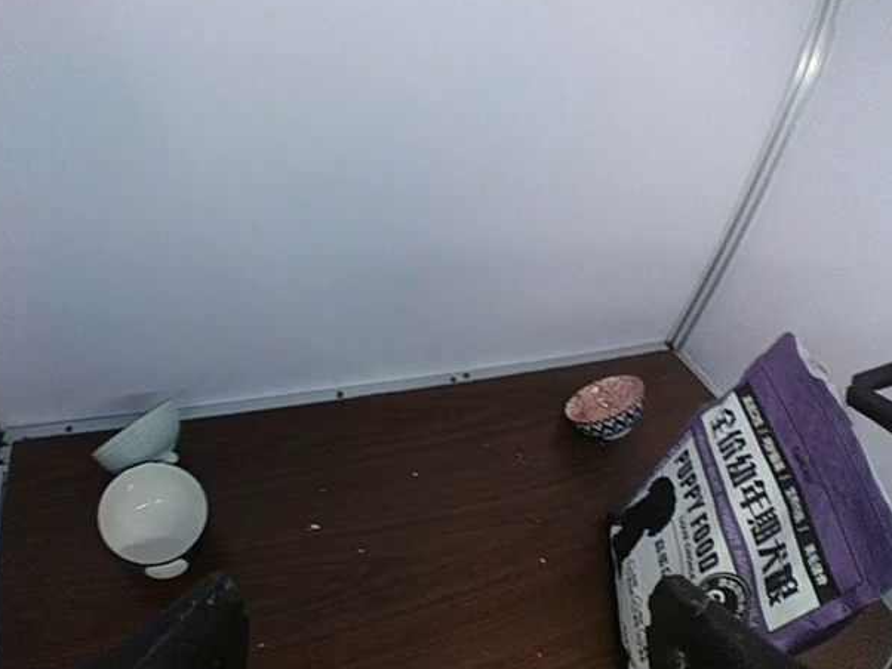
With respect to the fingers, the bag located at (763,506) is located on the right.
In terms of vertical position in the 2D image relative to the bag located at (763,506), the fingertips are further down.
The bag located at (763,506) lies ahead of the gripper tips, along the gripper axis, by 19 cm.
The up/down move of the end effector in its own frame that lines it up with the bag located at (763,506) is 16 cm down.
